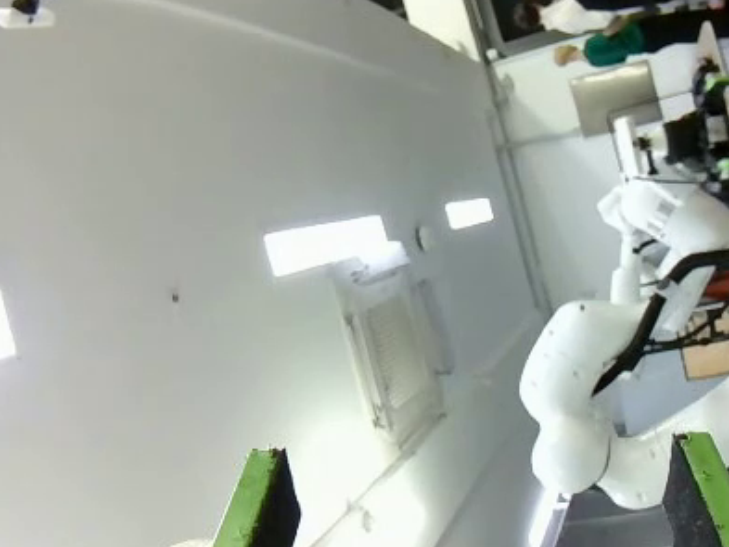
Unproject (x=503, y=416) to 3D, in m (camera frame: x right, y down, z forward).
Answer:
(0.848, 0.882, 4.054)

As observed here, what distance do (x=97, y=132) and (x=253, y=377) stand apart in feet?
3.176

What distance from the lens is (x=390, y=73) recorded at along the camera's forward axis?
3907mm

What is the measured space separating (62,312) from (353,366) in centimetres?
138.5

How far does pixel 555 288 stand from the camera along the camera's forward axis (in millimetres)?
5386

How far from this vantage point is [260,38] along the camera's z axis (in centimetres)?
283.6

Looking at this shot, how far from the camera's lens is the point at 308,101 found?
3.042 m

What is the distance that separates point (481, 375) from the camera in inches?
154.29

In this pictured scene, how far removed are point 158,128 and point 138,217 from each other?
1.150 feet

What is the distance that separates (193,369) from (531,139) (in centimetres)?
396.3

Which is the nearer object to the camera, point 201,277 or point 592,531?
point 201,277

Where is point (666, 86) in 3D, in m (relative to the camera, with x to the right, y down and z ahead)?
(2.339, -1.491, 4.813)

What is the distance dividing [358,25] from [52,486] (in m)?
3.002

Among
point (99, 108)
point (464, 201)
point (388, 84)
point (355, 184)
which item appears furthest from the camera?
point (464, 201)

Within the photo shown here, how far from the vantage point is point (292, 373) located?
2.486 m

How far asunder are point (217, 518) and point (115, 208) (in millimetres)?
996

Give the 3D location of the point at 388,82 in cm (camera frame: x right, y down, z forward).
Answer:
(12.7, -111.0, 384.3)

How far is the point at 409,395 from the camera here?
314.1cm

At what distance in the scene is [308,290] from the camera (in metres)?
2.713

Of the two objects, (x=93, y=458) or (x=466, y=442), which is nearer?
(x=93, y=458)

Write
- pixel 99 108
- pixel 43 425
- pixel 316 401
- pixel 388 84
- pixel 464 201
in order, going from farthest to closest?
pixel 464 201
pixel 388 84
pixel 316 401
pixel 99 108
pixel 43 425

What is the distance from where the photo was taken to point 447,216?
160.14 inches

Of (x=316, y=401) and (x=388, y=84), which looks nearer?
(x=316, y=401)
